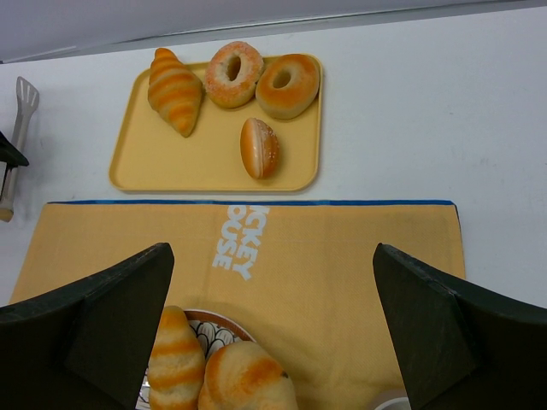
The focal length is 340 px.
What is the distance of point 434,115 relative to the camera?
1.408 feet

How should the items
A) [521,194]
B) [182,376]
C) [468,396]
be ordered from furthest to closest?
[521,194]
[182,376]
[468,396]

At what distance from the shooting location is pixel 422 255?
0.368 metres

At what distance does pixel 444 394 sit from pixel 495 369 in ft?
0.086

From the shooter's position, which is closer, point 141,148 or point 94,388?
point 94,388

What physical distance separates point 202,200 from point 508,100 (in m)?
0.409

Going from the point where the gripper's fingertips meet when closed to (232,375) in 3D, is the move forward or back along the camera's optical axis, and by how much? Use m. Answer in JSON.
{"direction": "forward", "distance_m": 0.148}

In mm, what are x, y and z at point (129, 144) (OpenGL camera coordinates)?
(-218, 91, -517)

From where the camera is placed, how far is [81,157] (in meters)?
0.530

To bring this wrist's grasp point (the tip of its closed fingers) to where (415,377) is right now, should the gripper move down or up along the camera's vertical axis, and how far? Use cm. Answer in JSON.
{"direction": "down", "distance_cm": 3.4}

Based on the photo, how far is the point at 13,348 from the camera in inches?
2.35

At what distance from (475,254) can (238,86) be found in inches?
14.32

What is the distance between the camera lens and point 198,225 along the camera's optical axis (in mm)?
441

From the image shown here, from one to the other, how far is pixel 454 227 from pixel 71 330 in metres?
0.387

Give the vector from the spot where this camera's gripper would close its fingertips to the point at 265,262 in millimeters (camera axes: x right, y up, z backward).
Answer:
(-6, -50, -255)

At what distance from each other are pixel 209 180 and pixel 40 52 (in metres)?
0.511

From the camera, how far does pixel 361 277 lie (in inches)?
14.75

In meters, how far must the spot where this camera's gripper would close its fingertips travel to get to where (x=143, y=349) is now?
0.063

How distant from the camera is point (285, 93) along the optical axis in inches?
17.60

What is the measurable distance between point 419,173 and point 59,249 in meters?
0.496

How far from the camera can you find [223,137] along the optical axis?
0.483m

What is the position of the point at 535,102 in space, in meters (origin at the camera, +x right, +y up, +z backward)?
(0.324, 0.123, -0.407)

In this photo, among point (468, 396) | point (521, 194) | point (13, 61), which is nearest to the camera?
point (468, 396)

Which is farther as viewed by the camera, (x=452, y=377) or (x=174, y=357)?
(x=174, y=357)

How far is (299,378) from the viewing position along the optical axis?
1.151 ft

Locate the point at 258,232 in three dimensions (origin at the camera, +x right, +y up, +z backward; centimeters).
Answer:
(-1.5, -3.6, -41.9)
